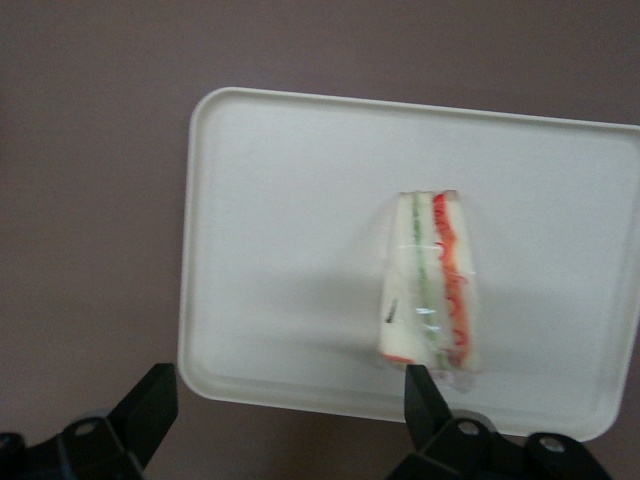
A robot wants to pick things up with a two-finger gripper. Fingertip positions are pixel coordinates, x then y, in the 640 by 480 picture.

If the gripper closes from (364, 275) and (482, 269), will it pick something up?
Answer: Yes

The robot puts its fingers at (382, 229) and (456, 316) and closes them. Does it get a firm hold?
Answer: No

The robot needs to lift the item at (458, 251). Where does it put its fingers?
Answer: [[366, 295], [479, 288]]

